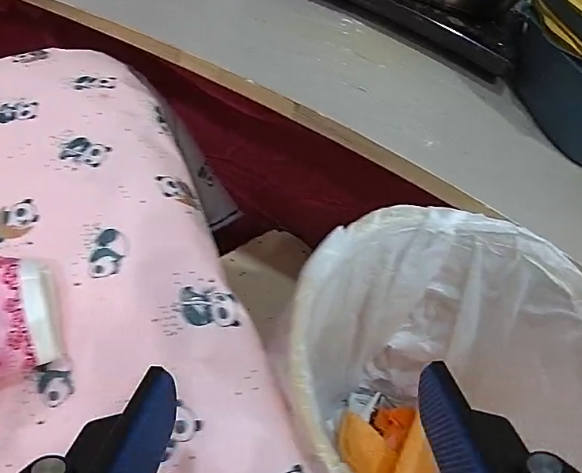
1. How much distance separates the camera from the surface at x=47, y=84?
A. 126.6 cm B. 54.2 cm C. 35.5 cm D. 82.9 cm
C
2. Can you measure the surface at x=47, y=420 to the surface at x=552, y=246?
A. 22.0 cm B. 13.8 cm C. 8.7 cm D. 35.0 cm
D
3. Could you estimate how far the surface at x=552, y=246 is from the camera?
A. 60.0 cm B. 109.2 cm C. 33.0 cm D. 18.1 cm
C
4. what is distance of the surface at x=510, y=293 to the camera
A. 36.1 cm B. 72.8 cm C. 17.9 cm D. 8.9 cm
A
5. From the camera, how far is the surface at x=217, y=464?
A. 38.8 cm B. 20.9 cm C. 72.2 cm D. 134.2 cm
B
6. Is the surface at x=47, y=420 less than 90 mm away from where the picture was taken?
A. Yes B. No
B
